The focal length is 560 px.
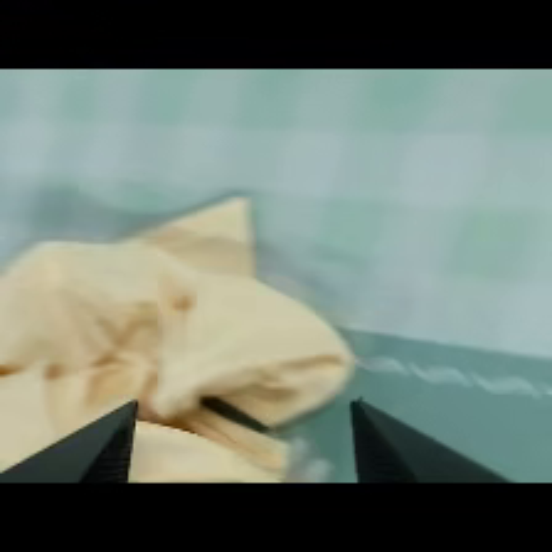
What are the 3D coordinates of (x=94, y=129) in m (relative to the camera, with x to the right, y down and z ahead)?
(-0.107, -0.131, 0.418)

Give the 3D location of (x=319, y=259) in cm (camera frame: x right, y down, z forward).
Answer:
(4.9, -2.9, 34.7)

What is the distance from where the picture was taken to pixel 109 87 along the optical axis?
1.344 ft

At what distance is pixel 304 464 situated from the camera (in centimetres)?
36.6

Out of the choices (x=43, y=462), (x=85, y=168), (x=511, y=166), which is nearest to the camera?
(x=43, y=462)

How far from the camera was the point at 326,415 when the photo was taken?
355mm

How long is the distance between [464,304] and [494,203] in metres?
0.056

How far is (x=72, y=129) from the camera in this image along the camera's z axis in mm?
429

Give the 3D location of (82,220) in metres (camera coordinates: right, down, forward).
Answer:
(-0.120, -0.066, 0.430)

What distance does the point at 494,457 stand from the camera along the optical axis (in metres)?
0.313

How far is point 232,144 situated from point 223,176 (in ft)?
0.070

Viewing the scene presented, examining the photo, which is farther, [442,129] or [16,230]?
[16,230]

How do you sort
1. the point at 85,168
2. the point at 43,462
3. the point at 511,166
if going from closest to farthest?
the point at 43,462, the point at 511,166, the point at 85,168

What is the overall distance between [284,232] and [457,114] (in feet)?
0.384

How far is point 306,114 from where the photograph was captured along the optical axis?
1.117 ft

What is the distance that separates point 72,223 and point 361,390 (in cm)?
25.0

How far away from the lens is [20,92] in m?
0.450

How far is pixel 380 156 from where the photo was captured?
0.323 m

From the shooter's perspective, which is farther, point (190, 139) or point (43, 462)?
point (190, 139)

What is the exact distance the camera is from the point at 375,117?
1.055 ft

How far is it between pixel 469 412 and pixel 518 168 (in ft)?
0.438

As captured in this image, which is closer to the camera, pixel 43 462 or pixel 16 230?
pixel 43 462

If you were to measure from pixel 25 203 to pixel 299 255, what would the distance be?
240 mm
